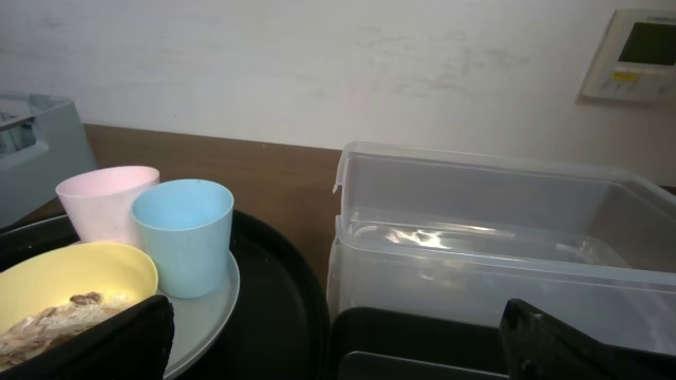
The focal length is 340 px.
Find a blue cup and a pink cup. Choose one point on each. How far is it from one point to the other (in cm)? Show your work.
Blue cup: at (182, 211), depth: about 30.1 cm
Pink cup: at (109, 195), depth: about 26.1 cm
Difference in the image plane: about 4.1 cm
Depth difference = 30.1 - 26.1 = 4.0 cm
Straight-line distance = sqrt(difference in the image plane^2 + depth difference^2) = sqrt(4.1^2 + 4.0^2) = 5.7 cm
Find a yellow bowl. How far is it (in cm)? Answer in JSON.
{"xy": [109, 268], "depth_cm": 26.9}
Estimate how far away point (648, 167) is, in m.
0.583
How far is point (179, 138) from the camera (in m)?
0.623
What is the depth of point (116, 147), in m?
0.573
